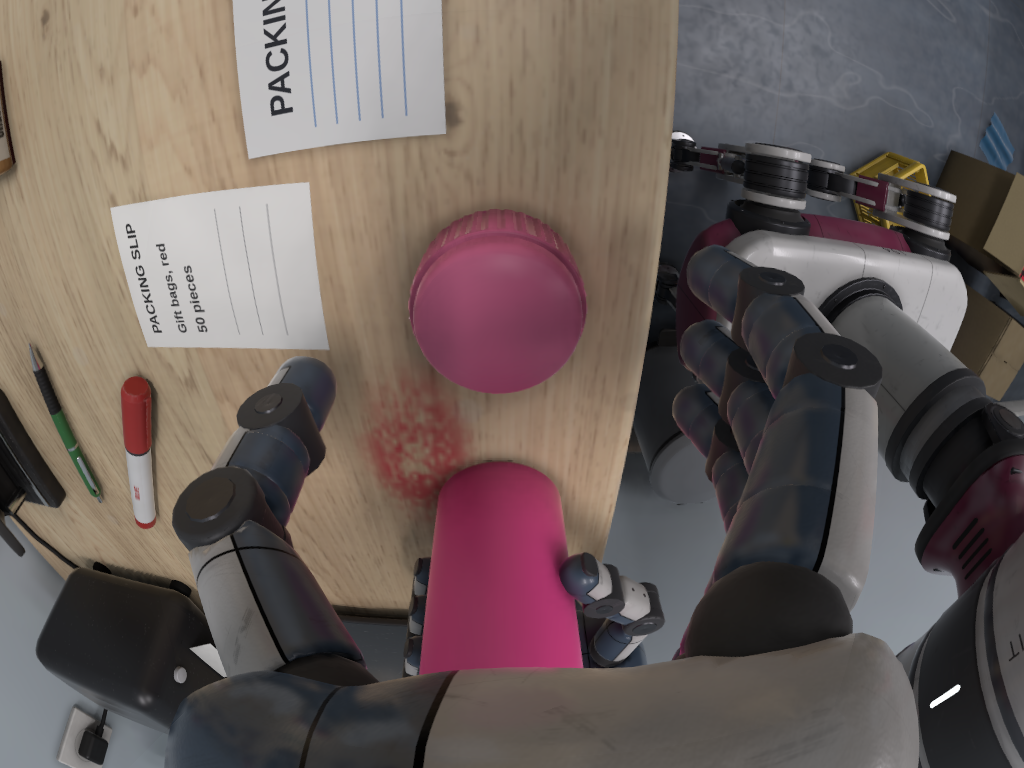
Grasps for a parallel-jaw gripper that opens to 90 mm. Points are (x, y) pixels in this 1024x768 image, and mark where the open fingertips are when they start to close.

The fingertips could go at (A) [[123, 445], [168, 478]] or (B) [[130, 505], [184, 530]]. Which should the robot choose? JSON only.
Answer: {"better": "A", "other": "off_balance"}

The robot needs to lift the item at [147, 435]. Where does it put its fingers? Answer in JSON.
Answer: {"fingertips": [[116, 441], [176, 469]]}

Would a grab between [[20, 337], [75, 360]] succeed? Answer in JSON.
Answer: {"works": false, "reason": "off_balance"}

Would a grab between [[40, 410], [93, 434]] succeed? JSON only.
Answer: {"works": true}

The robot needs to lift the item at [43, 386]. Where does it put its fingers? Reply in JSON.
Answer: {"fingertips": [[54, 438], [91, 429]]}

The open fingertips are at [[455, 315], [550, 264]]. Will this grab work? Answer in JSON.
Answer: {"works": false, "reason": "too_narrow"}

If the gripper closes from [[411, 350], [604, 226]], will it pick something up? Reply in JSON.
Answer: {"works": true}

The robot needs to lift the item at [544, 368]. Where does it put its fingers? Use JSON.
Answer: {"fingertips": [[386, 291], [609, 289]]}

